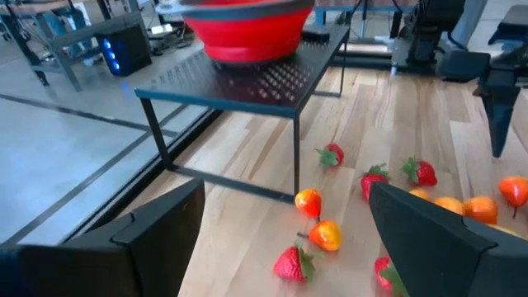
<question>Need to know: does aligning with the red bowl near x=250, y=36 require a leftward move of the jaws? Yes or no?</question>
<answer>yes</answer>
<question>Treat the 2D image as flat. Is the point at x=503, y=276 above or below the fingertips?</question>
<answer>below</answer>
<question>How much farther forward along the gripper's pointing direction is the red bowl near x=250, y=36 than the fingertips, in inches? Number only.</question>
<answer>9.8</answer>
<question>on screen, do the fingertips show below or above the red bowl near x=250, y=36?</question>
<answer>below</answer>
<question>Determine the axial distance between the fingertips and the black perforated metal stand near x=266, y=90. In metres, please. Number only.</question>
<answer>0.212</answer>
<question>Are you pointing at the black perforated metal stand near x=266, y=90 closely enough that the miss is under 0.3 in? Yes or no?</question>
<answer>no</answer>
